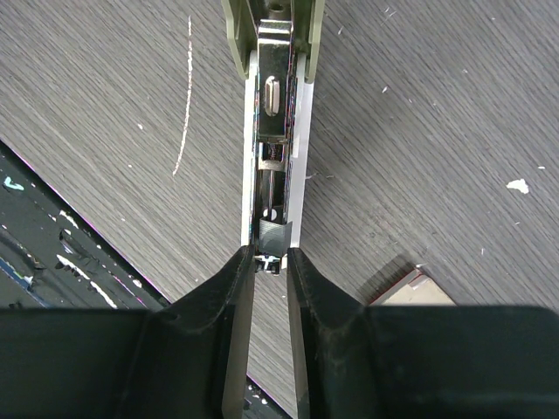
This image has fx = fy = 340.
Weighing the spot at pixel (x=487, y=245) against the spot at pixel (x=102, y=305) for camera distance, the nearer is the spot at pixel (x=487, y=245).
The segment joining the spot at pixel (x=25, y=107) and the spot at pixel (x=122, y=293) has a length of 12.1 cm.
Looking through the camera, the spot at pixel (x=25, y=107) is about 19.0 cm away.
Comparing the spot at pixel (x=112, y=277) with the spot at pixel (x=434, y=198), the nearer to the camera is the spot at pixel (x=434, y=198).
The distance from the camera to the spot at pixel (x=504, y=150) is 16.6 cm.
